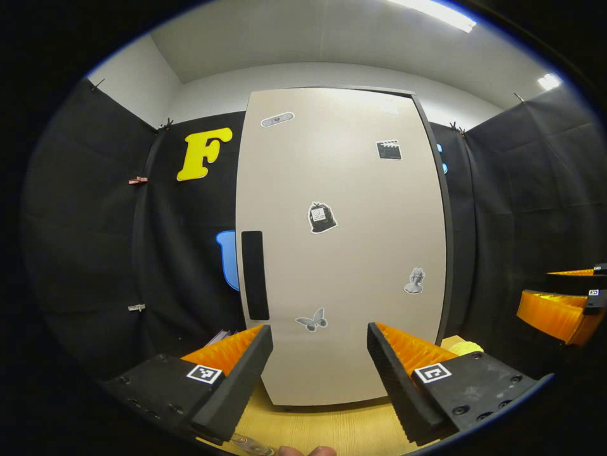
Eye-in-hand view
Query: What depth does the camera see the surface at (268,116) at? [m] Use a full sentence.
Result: The distance from the camera to the surface at (268,116) is 0.331 metres.
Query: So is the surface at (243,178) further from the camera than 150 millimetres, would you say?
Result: Yes.
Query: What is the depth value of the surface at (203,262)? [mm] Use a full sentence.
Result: Relative to the camera, the surface at (203,262) sits at a depth of 815 millimetres.
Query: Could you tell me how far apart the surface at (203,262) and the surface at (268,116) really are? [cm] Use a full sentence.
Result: In the real scene, the surface at (203,262) and the surface at (268,116) are separated by 73.9 centimetres, point to point.
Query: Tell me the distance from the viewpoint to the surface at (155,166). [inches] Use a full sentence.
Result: From where the picture was taken, the surface at (155,166) is about 33.1 inches away.
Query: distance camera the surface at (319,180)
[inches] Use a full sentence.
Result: The distance from the camera to the surface at (319,180) is 12.6 inches.
